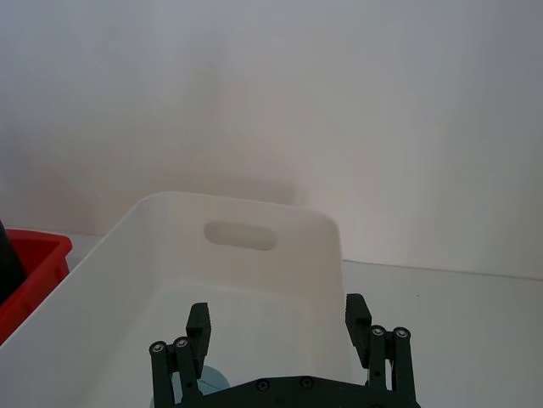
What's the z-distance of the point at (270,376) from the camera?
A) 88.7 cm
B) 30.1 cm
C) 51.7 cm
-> B)
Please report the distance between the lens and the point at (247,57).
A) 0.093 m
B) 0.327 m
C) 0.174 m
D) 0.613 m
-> B)
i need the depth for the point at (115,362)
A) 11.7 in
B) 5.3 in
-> A)
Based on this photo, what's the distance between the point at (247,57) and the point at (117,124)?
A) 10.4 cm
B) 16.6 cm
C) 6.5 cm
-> B)
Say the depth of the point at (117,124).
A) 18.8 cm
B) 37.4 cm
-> B)
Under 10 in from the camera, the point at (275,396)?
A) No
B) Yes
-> B)
